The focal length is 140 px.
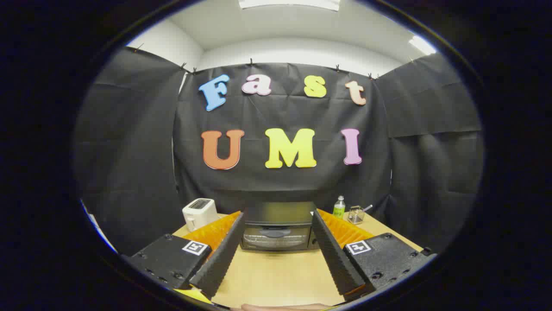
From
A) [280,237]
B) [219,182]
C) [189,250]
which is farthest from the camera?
[219,182]

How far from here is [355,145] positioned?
0.966 metres

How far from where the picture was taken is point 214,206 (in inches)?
27.41

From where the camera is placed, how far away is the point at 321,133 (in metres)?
1.006

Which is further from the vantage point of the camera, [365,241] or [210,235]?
[210,235]

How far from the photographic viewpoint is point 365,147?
985mm

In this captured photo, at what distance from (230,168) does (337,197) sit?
30.98 inches

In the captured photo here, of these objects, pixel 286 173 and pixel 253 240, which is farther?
pixel 286 173

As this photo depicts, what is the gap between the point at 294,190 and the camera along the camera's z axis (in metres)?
0.920

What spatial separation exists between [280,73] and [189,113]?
33.87 inches

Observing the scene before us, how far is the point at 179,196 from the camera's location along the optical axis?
35.19 inches

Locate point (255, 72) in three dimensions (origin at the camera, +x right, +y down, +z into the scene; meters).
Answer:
(-0.208, -0.887, 0.996)

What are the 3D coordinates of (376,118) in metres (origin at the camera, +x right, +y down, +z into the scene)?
(0.874, -0.440, 0.998)

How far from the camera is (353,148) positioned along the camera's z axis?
0.963 m

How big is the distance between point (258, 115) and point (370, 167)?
0.991 meters

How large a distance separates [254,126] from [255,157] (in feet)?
0.842

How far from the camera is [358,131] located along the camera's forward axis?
978 mm
